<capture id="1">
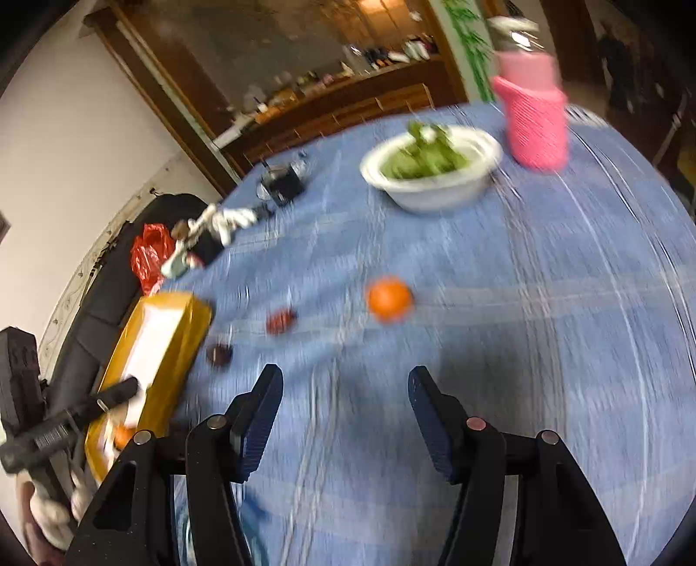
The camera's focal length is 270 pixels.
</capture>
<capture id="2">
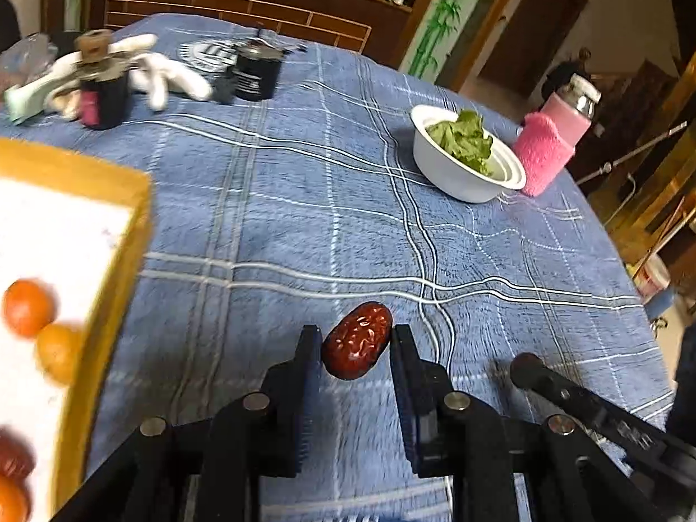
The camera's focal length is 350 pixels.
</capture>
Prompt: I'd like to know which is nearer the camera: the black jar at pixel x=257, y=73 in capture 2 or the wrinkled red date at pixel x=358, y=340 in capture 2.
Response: The wrinkled red date

